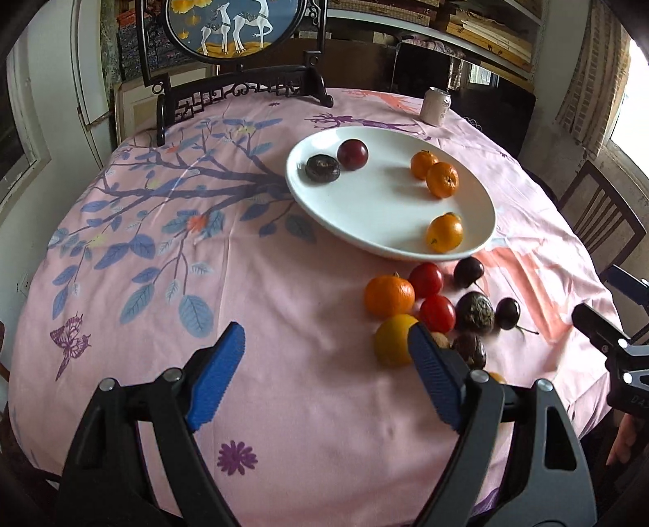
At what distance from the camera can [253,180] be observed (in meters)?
0.287

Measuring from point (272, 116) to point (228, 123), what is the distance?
3.35 inches

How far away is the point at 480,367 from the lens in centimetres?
13.6

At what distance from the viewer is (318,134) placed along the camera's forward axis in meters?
0.308

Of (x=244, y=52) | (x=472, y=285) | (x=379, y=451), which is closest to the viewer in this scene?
(x=379, y=451)

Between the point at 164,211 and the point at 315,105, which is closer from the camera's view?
the point at 164,211

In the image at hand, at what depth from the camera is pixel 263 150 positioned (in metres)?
0.333

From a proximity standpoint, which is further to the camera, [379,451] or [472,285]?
[472,285]

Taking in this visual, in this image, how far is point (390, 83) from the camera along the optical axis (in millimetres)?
975

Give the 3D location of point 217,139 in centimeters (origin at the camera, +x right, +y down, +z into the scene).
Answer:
(-18.1, -20.6, 35.9)

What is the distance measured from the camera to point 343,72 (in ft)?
3.082

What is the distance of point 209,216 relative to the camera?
245 millimetres

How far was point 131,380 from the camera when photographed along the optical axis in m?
0.135

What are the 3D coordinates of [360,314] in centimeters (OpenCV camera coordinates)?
(2.9, 4.0, 19.4)

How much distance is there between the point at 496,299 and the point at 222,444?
0.269 meters

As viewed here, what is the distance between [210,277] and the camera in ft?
0.661

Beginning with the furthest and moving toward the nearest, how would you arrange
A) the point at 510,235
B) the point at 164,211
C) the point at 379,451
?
the point at 510,235 → the point at 164,211 → the point at 379,451

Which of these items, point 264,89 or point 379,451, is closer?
point 379,451

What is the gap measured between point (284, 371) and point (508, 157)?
0.606 m

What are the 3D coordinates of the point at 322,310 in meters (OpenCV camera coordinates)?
(-0.002, 0.037, 0.194)

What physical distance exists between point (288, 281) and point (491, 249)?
0.778 feet

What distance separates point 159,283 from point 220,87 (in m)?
0.442

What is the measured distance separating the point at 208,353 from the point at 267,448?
9.2 cm
